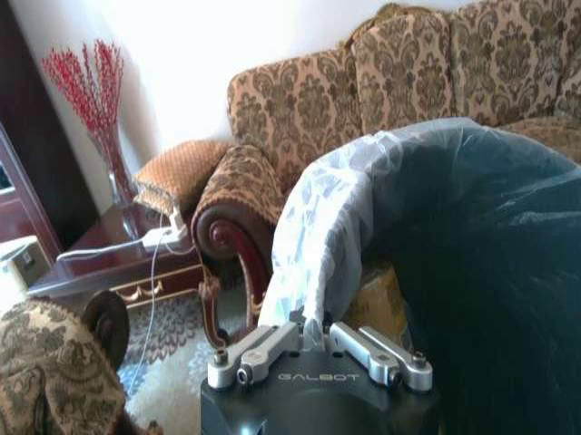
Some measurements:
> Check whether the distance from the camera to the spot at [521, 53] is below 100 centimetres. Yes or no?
no
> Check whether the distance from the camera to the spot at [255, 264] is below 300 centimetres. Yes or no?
yes
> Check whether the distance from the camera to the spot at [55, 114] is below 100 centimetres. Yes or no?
no
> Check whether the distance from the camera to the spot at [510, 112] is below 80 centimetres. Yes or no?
no
